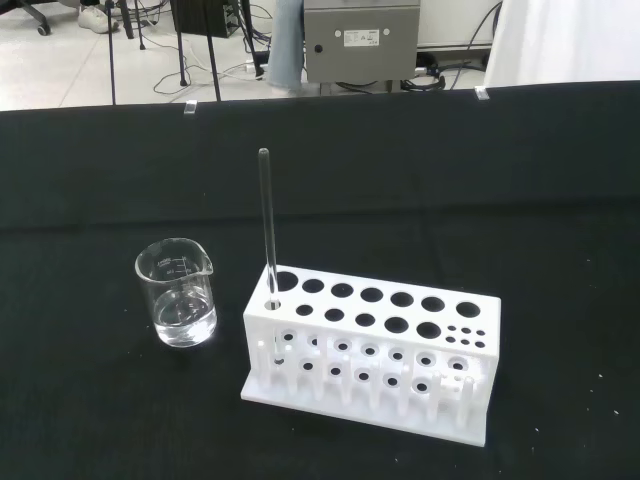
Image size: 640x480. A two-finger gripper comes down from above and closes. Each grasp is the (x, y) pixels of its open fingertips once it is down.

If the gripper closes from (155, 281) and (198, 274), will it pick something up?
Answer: No

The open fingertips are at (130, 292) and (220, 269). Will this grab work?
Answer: Yes

